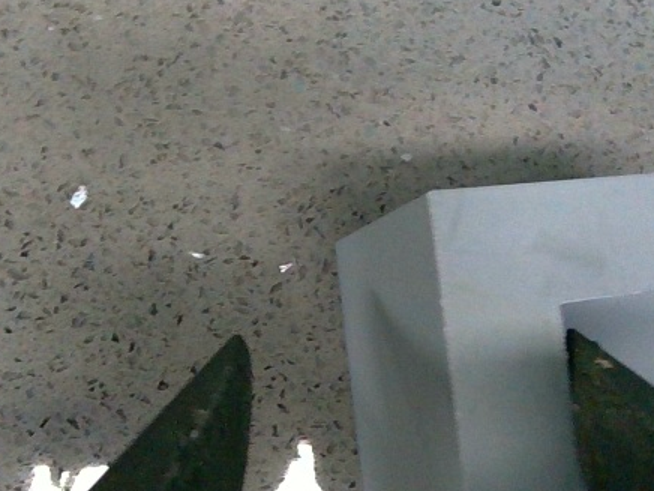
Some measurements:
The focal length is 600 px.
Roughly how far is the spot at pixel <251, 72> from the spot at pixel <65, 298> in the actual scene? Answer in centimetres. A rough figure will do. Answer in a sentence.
The spot at pixel <65, 298> lies at a distance from the spot at pixel <251, 72> of about 8 centimeters.
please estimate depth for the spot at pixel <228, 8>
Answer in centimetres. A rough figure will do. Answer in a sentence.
The z-distance from the camera to the spot at pixel <228, 8> is 17 centimeters.
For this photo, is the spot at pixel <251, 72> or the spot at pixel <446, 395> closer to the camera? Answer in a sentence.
Of the spot at pixel <446, 395> and the spot at pixel <251, 72>, the one nearer the lens is the spot at pixel <446, 395>.
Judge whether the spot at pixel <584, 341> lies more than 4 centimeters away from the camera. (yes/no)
Yes.
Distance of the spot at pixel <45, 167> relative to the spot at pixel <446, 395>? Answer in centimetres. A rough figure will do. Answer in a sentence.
Going straight from the spot at pixel <446, 395> to the spot at pixel <45, 167> covers 12 centimeters.
